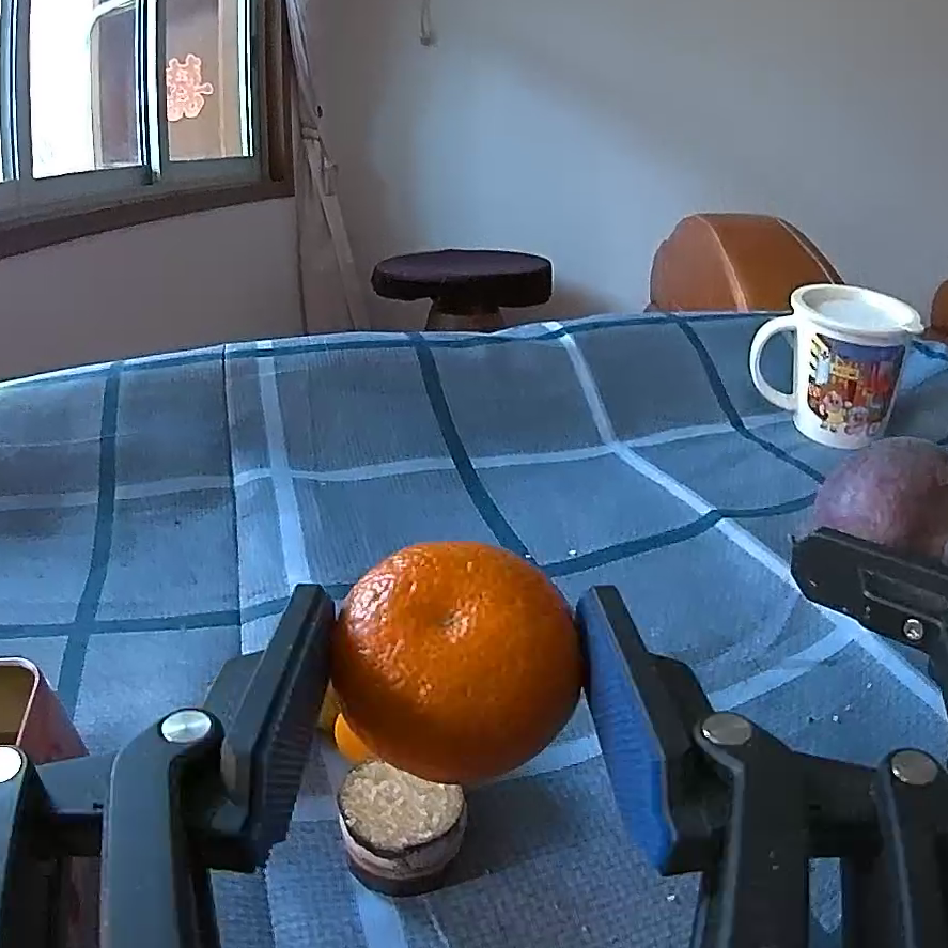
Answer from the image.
the orange located at [457, 666] grip opening ... 4.2 cm
the orange located at [457, 666]-the purple fruit located at [903, 493] closer to camera ... the orange
depth to the blue checked cloth ... 31.3 cm
